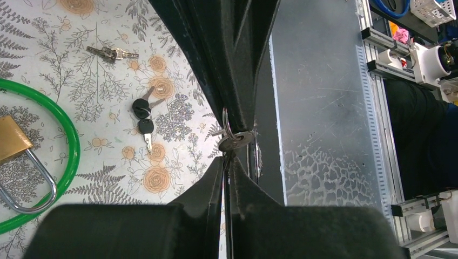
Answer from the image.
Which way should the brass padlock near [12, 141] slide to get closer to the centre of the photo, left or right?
Right
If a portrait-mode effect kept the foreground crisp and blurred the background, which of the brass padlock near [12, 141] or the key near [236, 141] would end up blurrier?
The brass padlock
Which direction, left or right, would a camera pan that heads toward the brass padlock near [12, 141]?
Left
